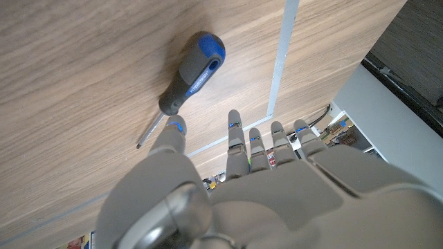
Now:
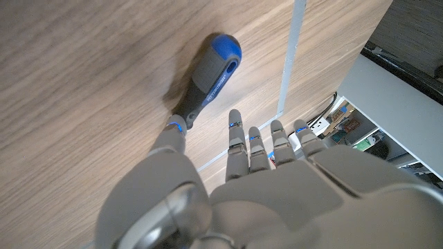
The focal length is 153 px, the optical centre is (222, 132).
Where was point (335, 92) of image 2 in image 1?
[328, 104]
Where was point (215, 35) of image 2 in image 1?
[203, 33]
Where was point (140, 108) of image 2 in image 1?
[129, 89]
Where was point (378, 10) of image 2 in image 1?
[373, 32]
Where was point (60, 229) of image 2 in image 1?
[48, 189]
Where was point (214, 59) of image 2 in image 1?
[198, 55]
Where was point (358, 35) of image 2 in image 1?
[351, 53]
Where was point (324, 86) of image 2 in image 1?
[317, 97]
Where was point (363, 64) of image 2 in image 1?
[369, 82]
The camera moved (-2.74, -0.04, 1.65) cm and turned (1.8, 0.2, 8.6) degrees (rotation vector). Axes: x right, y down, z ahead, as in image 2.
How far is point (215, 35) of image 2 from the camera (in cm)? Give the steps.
Same point in image 1: (203, 33)
Lens distortion: small, but non-square pixels can throw off triangulation
Estimated depth ≈ 15.2 cm
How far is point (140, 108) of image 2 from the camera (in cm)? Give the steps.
Same point in image 1: (129, 89)
Lens distortion: small
Without the rotation = (129, 89) rotated by (-1.8, -0.2, -8.6) degrees = (124, 108)
Parallax in x = 124 - 140 = -16 px
Pixels from centre = 124 - 222 = -98 px
Depth = (focal length · move right - pixels from centre · move ahead) / parallax = (153 · (-2.74) - (-98) · 1.65) / (-16) = (-419.22 - (-161.7)) / (-16) = -257.52 / (-16) = 16.1 cm
